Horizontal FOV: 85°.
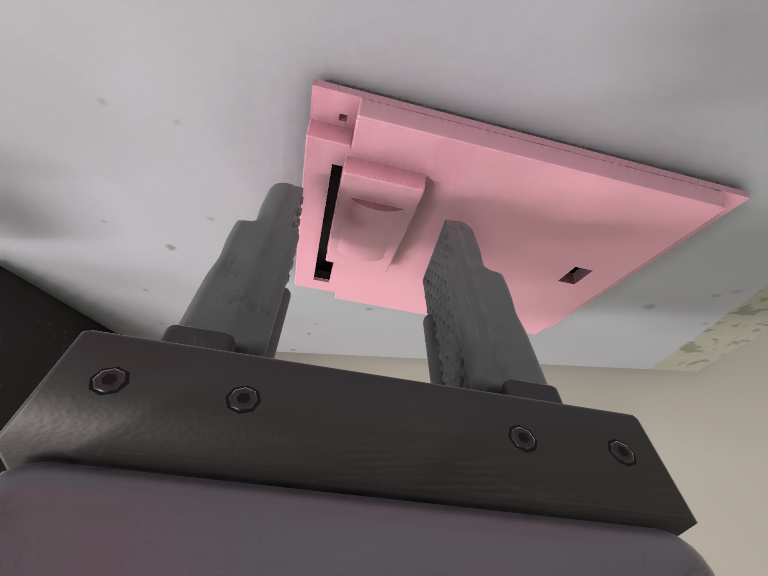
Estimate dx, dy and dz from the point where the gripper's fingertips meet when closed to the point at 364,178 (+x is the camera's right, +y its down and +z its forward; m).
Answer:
(-0.001, -0.019, -0.011)

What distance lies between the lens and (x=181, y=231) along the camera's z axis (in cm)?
22.2

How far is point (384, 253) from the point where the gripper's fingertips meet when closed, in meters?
0.029

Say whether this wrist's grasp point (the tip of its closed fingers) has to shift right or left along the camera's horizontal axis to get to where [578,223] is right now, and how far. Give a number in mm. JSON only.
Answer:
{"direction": "right", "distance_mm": 82}

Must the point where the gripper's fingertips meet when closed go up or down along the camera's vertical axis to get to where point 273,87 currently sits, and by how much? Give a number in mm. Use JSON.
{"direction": "up", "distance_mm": 49}

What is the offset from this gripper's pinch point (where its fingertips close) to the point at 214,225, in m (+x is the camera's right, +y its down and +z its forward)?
(-0.081, -0.013, 0.062)

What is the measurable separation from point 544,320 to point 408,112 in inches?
6.14

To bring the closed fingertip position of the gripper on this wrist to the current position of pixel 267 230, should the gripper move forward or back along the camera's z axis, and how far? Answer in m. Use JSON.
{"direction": "back", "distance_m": 0.040}

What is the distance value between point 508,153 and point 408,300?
114mm

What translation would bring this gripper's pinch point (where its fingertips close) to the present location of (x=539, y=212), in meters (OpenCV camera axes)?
(0.066, -0.010, 0.008)

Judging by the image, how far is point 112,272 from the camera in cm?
27.1

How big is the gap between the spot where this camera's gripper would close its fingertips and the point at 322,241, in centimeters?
7.1

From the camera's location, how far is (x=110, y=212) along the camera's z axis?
8.36 inches

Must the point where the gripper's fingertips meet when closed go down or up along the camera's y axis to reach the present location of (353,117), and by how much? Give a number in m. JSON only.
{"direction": "up", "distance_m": 0.038}

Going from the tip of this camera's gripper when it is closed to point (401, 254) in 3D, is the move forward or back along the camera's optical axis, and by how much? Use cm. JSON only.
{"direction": "forward", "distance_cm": 4.3}

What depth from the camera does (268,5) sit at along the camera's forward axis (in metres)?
0.117

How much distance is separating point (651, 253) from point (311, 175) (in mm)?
144

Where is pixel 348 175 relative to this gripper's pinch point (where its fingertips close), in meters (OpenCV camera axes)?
(-0.006, -0.019, -0.011)

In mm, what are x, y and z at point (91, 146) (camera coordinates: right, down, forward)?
(-120, -58, 172)

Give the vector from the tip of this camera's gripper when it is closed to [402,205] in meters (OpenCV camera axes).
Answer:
(0.013, -0.011, 0.000)
